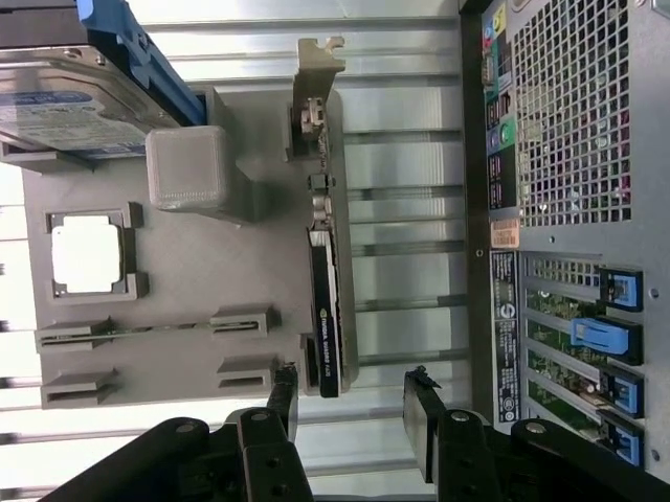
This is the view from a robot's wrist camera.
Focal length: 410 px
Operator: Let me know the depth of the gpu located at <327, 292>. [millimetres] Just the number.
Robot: 212
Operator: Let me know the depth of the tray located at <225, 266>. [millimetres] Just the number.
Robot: 284
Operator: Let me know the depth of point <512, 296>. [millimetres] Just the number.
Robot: 281
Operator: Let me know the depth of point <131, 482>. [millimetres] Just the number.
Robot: 77
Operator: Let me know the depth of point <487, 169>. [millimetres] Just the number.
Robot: 278
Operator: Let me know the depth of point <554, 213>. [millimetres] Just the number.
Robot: 205
